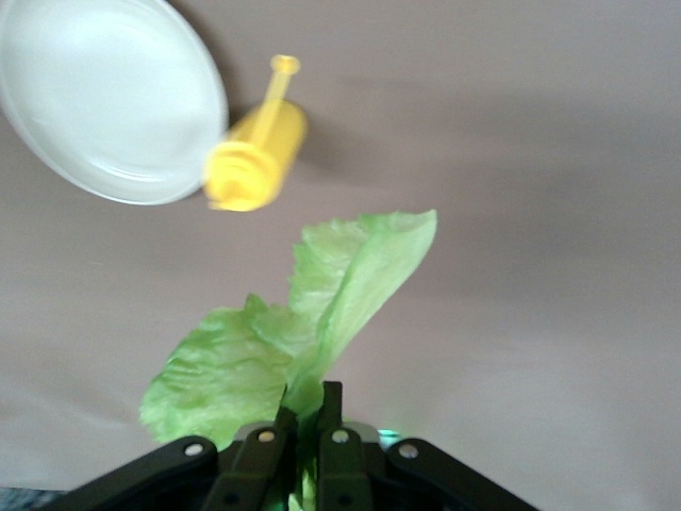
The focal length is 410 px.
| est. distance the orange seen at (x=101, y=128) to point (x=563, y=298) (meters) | not in view |
| point (x=532, y=452) z-depth (meters) | 0.640 |
| more distant: point (x=483, y=320) or the ruffled green lettuce leaf seen at (x=319, y=319) | point (x=483, y=320) |
| the yellow squeeze bottle camera depth (meters) | 0.270 |
| camera-to-point (x=186, y=112) distance (meters) | 0.365 |
